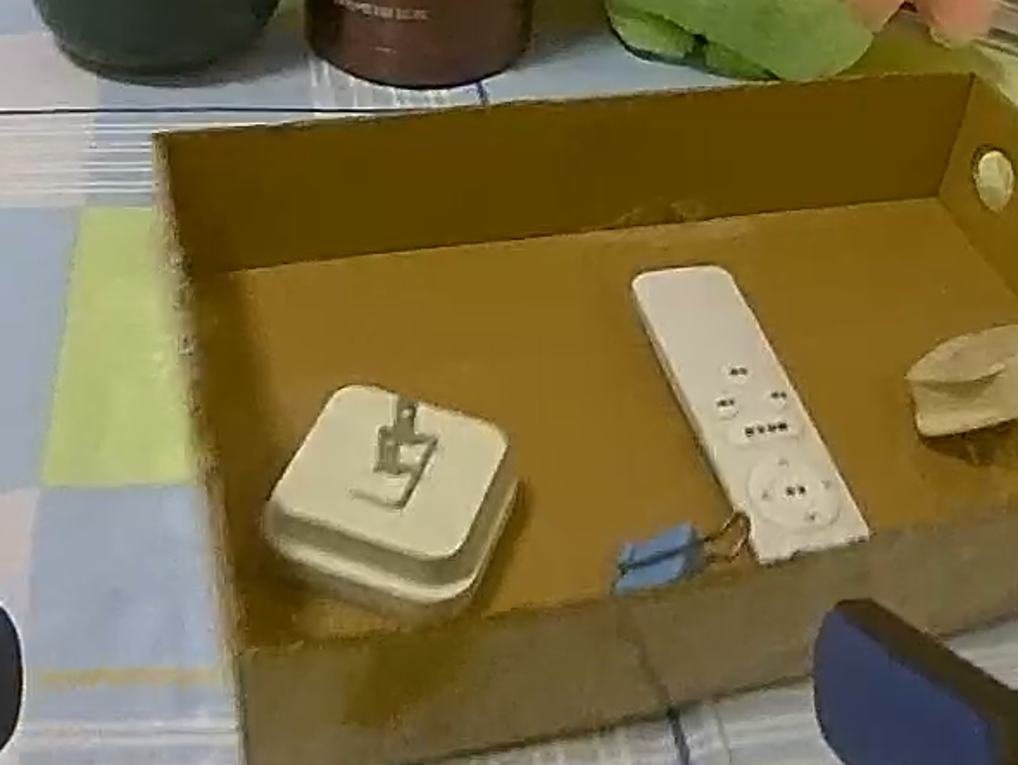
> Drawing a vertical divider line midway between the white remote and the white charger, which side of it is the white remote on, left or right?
Right.
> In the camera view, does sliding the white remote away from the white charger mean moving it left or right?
Right.
